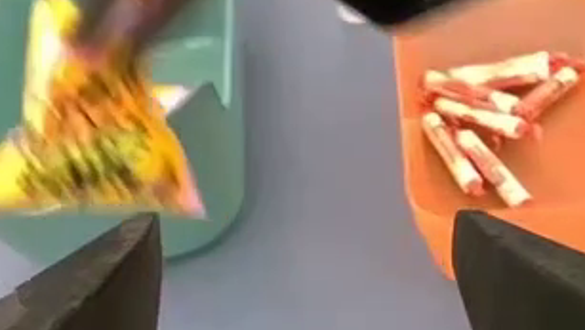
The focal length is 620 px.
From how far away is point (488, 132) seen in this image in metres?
0.386

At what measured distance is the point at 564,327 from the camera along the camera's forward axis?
0.078 meters

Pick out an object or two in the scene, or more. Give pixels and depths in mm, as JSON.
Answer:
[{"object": "yellow candy packet", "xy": [88, 126], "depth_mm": 163}]

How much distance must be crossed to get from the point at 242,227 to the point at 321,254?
0.058m

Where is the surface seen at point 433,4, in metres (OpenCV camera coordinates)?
(0.048, -0.055, 0.212)

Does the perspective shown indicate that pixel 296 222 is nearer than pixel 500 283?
No

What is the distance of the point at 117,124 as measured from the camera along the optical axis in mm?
165

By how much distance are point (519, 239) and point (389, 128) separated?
1.099 ft

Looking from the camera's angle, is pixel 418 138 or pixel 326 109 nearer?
pixel 418 138

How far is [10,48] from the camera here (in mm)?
463

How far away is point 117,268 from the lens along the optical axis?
80 mm

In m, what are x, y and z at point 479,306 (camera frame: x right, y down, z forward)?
(0.029, 0.022, 0.099)

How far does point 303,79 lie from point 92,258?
1.369 ft

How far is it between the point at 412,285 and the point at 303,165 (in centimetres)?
12.0

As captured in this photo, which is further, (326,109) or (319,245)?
(326,109)

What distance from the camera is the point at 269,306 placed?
0.353 metres

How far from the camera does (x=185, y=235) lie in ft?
1.206

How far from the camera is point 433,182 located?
37.9 cm
